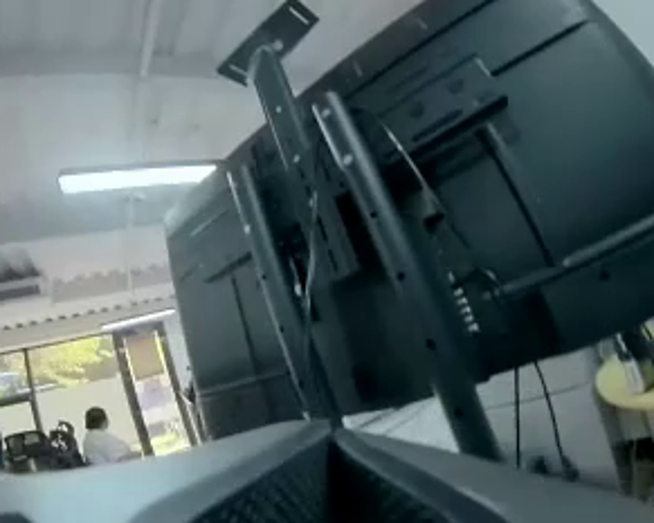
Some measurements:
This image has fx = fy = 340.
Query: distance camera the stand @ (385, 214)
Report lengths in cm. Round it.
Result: approximately 45 cm
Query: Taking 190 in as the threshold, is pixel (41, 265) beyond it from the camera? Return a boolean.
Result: false
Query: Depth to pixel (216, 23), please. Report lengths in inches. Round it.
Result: approximately 67 in
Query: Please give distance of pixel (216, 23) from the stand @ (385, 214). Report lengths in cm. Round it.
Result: approximately 197 cm
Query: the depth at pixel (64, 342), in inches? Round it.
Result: approximately 180 in
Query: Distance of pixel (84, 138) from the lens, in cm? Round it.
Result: approximately 202 cm
